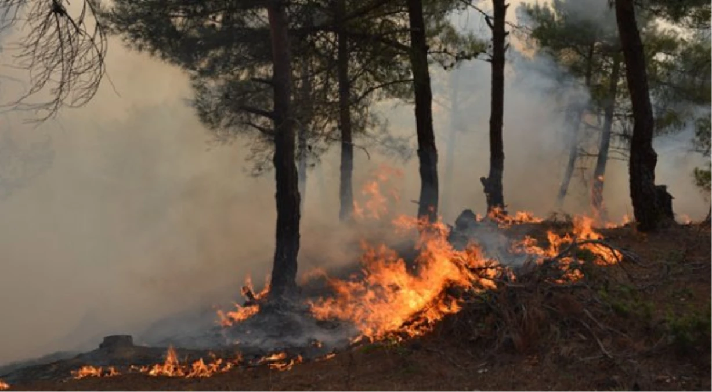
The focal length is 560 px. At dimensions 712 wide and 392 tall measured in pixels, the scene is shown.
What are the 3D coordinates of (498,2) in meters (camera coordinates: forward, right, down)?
(13.30, 3.35, -4.55)

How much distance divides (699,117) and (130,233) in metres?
19.9

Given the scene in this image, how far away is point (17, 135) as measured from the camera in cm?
2386

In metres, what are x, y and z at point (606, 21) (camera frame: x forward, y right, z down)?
(20.23, 8.96, -6.26)

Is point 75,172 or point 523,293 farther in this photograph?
point 75,172

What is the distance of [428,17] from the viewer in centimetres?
1566

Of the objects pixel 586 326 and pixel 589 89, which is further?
pixel 589 89

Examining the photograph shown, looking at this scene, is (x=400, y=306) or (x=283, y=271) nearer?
(x=400, y=306)

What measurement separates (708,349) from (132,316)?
42.9ft

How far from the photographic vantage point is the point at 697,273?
22.7 feet

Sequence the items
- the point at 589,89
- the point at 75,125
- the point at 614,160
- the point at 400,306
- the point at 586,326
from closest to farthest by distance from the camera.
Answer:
1. the point at 586,326
2. the point at 400,306
3. the point at 589,89
4. the point at 75,125
5. the point at 614,160

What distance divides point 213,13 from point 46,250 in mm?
13917

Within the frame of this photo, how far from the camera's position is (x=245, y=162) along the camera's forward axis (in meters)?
25.7

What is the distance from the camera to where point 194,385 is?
574 centimetres

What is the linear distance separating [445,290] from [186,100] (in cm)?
1495

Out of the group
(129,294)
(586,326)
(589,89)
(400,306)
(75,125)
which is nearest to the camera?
(586,326)

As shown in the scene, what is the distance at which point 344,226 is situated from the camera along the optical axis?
1725 cm

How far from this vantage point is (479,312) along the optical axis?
5770mm

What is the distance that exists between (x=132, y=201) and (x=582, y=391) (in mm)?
21225

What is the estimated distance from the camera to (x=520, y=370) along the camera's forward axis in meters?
4.88

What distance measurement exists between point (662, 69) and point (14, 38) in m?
22.5

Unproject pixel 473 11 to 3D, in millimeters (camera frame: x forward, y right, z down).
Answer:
(27031, 5637, -8831)

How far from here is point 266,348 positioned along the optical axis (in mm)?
8180
